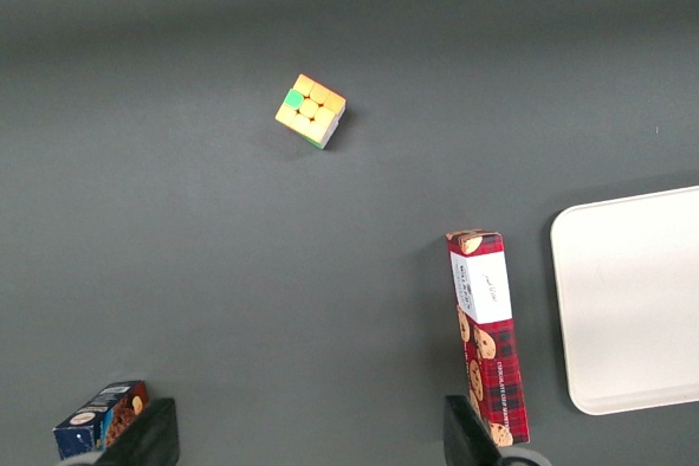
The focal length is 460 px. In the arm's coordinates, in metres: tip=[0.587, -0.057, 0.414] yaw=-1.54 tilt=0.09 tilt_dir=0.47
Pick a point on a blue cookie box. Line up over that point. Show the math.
Blue cookie box: at (99, 420)
Going straight down, the gripper lands at: (341, 264)
Gap right in the picture ≈ -0.264 m
Gap up in the picture ≈ -0.161 m
Picture right, in the arm's axes = (cos(yaw), sin(yaw)) = (cos(-1.54), sin(-1.54)) = (0.031, -1.000)
Picture up, in the arm's axes = (-sin(yaw), cos(yaw)) = (1.000, 0.031)
Move = gap right · picture right + gap up · picture up = -0.264 · (0.031, -1.000) + (-0.161) · (1.000, 0.031) = (-0.169, 0.259) m
New position = tip + move = (0.587, -0.057) + (-0.169, 0.259) = (0.418, 0.202) m
Distance to move = √((-0.169)² + 0.259²) = 0.309 m
Already lined up (within 0.02 m)? 0.309 ≥ 0.02, so no
